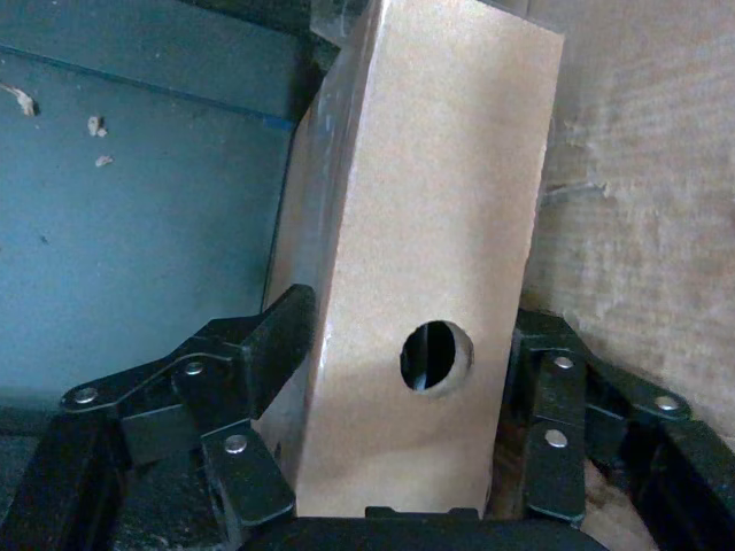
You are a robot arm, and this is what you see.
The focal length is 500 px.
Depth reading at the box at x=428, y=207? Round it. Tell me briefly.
Maybe 12 centimeters.

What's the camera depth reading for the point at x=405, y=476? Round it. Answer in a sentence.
The camera is 12 centimeters from the point at x=405, y=476.

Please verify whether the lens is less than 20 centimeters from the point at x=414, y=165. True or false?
True

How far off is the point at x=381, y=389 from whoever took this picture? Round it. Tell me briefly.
Roughly 12 centimeters from the viewpoint.

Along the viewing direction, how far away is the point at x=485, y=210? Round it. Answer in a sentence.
I'd say 13 centimeters.

